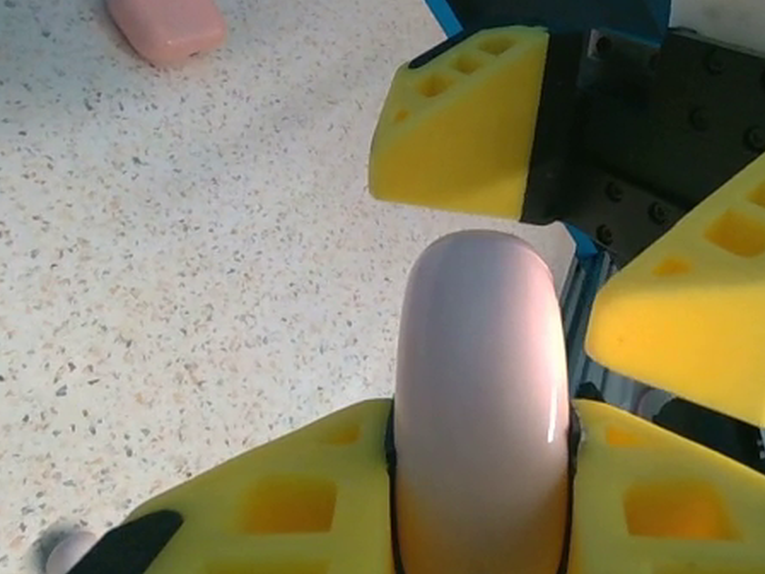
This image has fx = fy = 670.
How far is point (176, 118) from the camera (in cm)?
33.9
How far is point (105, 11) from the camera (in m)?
0.33
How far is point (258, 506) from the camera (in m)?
0.07
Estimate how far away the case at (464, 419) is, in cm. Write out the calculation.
Actual size ≈ 1.9 cm
Opposite edges: (393, 419), (571, 419)
Size in pixels = 571 − 393 = 178 px
Distance from the camera = focal length × actual size ÷ size in pixels = 670 × 1.9 ÷ 178 = 7.2 cm
